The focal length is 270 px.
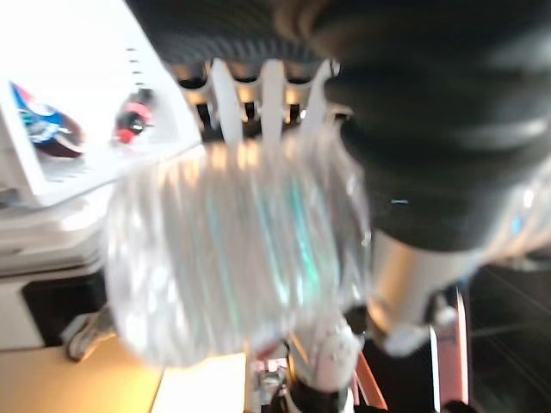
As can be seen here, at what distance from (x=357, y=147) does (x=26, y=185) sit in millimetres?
279

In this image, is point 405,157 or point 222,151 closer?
point 405,157

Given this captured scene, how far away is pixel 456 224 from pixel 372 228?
2.4cm

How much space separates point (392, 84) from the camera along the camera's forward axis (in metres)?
0.06

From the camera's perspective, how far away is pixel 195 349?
110mm

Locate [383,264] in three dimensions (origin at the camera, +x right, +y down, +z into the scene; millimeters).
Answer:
(35, 15, 94)

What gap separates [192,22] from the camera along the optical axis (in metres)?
0.07

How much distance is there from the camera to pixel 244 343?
0.11 m

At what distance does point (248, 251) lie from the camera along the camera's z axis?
103 mm

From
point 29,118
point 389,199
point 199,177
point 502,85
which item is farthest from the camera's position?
point 29,118

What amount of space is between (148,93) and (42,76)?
175 millimetres

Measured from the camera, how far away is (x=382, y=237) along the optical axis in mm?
85

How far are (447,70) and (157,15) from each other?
68 millimetres

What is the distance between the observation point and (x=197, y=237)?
0.10 meters

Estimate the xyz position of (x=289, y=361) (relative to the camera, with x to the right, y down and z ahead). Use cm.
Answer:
(0.9, 14.7, 28.5)

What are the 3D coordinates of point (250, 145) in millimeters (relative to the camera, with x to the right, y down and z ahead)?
(-13, -32, 113)

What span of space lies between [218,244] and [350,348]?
0.22m

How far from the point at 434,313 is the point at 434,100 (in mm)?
77

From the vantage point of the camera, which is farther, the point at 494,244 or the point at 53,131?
the point at 53,131

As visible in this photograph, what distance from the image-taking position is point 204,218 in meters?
0.10

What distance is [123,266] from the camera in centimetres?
9.8

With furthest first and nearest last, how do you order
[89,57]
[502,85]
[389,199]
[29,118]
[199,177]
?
1. [89,57]
2. [29,118]
3. [199,177]
4. [389,199]
5. [502,85]

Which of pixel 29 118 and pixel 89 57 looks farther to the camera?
pixel 89 57
